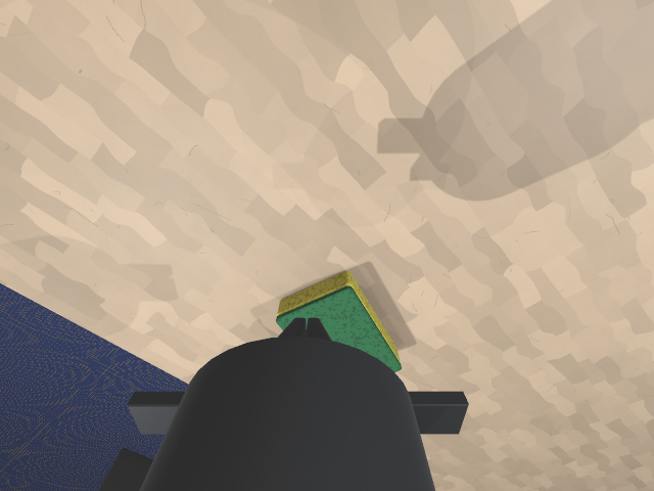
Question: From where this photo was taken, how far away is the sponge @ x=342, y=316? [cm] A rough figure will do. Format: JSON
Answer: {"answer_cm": 26}

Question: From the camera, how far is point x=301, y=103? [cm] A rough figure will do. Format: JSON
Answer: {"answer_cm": 21}

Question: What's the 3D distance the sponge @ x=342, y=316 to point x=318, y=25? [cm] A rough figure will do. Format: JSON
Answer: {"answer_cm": 21}

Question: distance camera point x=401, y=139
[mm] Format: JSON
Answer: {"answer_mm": 217}

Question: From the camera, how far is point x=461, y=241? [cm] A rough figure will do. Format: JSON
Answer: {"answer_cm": 26}

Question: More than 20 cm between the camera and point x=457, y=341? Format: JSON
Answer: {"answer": true}

